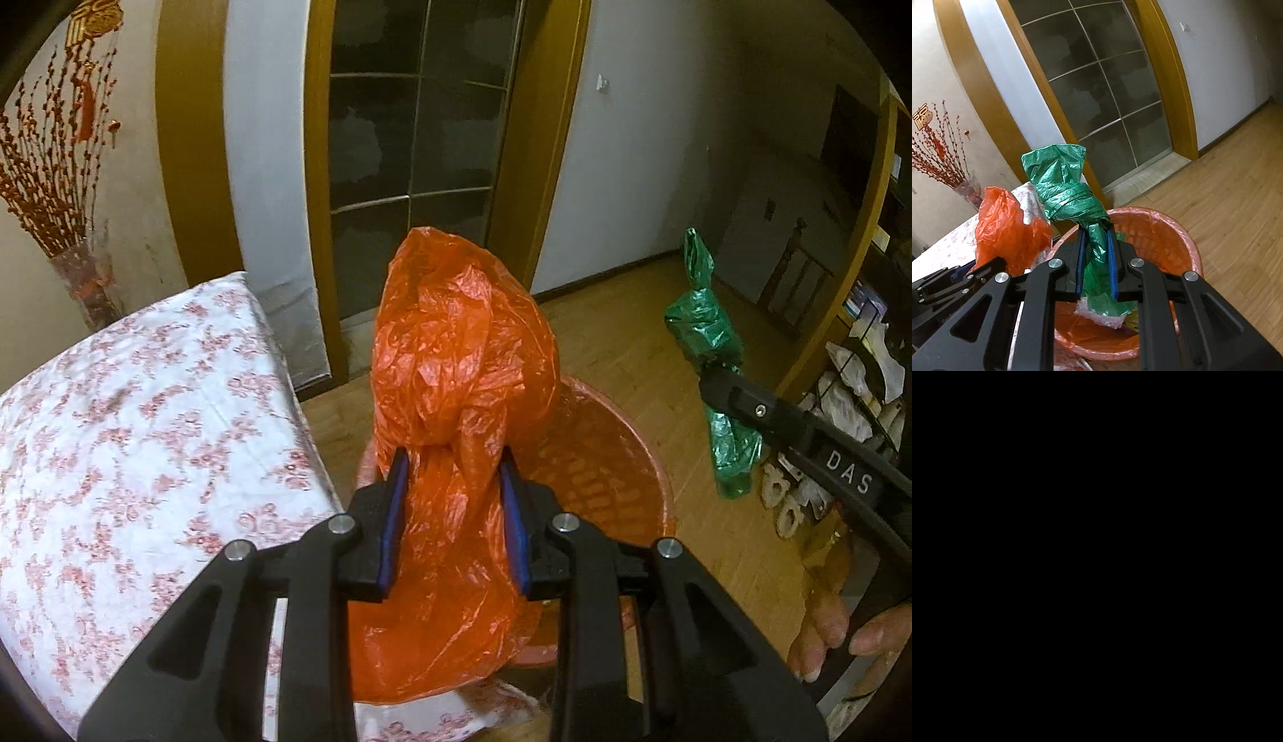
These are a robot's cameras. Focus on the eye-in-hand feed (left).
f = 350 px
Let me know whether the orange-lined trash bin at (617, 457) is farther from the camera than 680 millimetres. No.
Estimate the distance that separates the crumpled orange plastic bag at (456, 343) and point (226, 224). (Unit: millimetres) 861 millimetres.
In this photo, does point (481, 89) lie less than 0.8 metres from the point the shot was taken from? No.
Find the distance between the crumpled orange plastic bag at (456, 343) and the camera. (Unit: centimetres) 11.4 centimetres.
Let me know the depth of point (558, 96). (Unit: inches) 40.2 inches.
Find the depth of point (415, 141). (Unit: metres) 1.129 metres.
